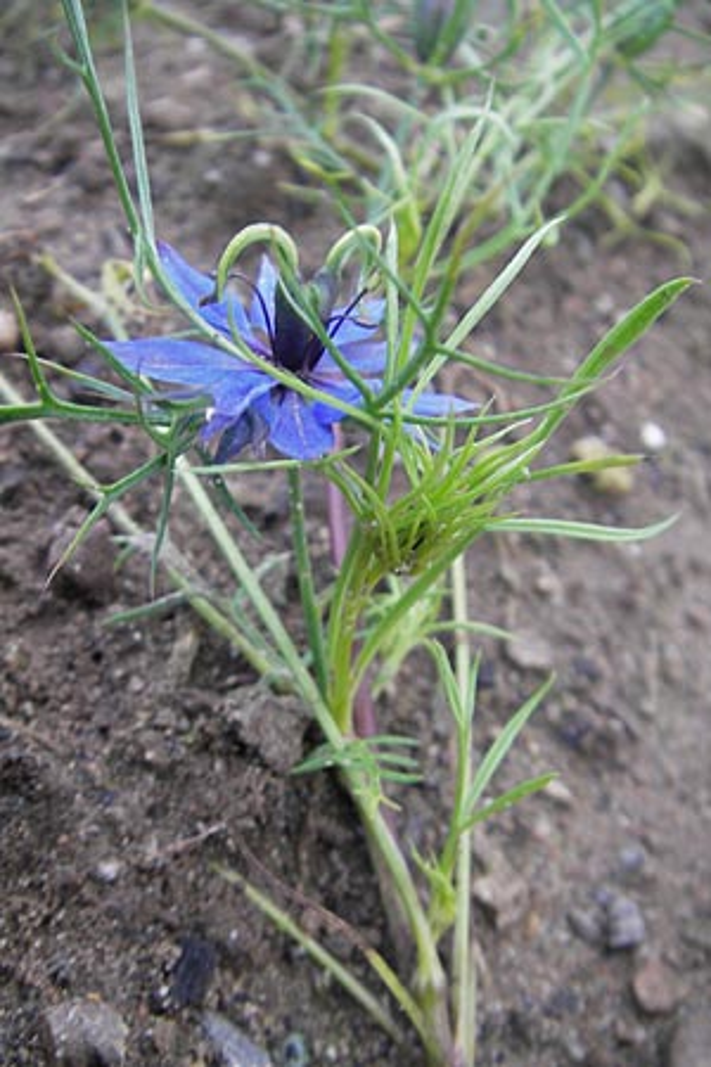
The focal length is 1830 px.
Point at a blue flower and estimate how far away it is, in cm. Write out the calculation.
Pixel: (278, 344)
Edge pixels: (107, 344), (468, 406)
Apparent size = √((468 - 107)² + (406 - 344)²) = 366 px
Actual size ≈ 3.8 cm
Distance = focal length · actual size / apparent size = 1830 · 3.8 / 366 = 19.0 cm
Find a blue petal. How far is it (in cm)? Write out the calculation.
Pixel: (176, 361)
Edge pixels: (107, 347), (247, 368)
Apparent size = √((247 - 107)² + (368 - 347)²) = 142 px
Actual size ≈ 1.5 cm
Distance = focal length · actual size / apparent size = 1830 · 1.5 / 142 = 19.3 cm
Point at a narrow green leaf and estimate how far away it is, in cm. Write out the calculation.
Pixel: (503, 748)
Edge pixels: (463, 809), (551, 676)
Apparent size = √((551 - 463)² + (809 - 676)²) = 159 px
Actual size ≈ 1.9 cm
Distance = focal length · actual size / apparent size = 1830 · 1.9 / 159 = 21.9 cm
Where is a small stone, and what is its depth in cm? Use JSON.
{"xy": [193, 973], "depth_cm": 21.0}
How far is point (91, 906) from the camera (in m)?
0.209
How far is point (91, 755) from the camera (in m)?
0.219
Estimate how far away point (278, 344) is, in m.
0.196
